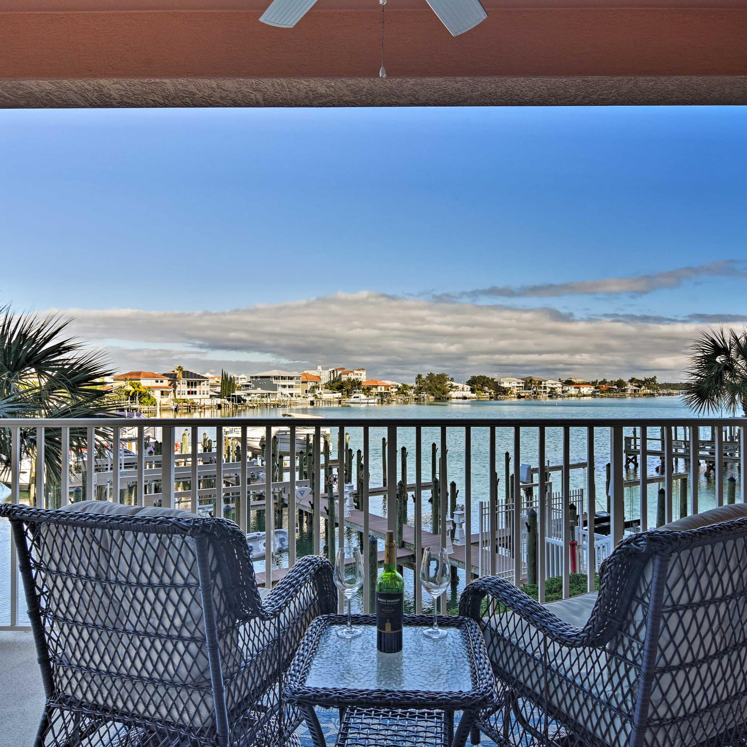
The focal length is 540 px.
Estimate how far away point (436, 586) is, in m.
1.507
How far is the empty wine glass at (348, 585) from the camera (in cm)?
154.8
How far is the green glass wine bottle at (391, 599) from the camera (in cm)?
140.4
